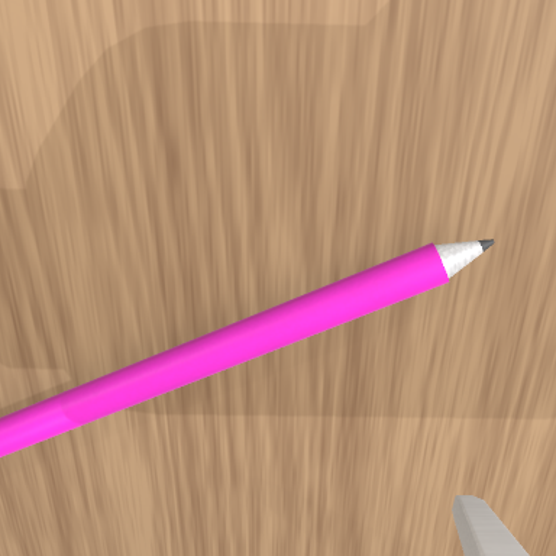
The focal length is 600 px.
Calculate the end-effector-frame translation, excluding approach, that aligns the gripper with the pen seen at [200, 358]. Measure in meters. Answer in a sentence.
Shift it 0.003 meters left and 0.008 meters up.
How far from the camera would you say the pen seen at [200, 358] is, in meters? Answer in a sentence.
That's 0.105 meters.
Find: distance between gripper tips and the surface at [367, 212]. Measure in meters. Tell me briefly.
roughly 0.052 meters
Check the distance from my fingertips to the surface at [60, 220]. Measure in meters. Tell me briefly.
Something like 0.052 meters.
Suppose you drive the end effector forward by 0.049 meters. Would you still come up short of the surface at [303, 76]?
No.
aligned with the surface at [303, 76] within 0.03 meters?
No.
